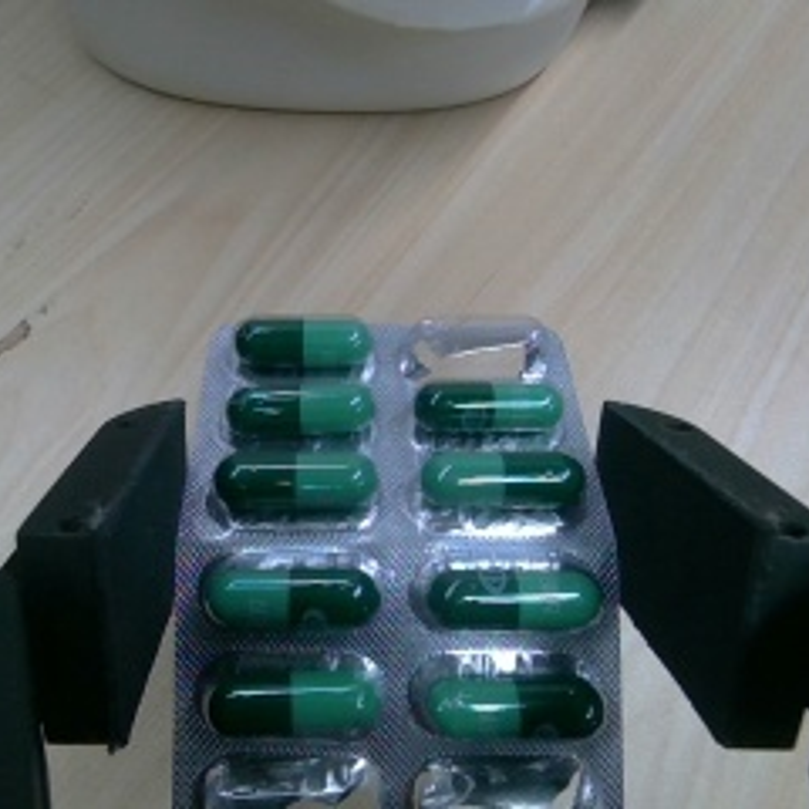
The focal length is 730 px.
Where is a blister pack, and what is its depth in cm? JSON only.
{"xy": [399, 601], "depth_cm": 8.3}
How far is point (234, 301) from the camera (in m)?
0.214
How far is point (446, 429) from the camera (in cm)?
9.3
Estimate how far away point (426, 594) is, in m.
0.083
